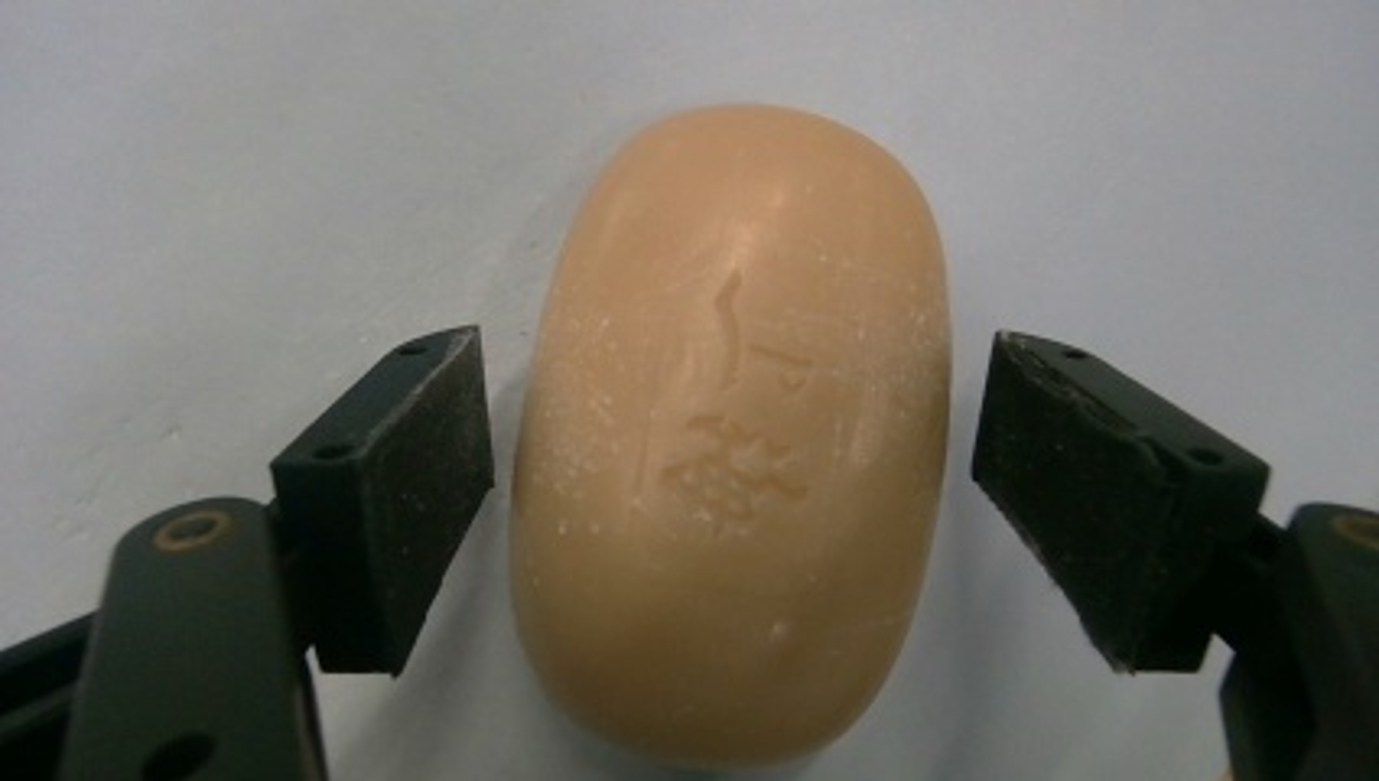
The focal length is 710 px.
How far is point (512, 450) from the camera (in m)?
0.100
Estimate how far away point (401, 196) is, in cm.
11.9
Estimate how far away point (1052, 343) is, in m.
0.092
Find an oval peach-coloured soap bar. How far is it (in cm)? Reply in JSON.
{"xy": [733, 414], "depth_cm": 8.0}
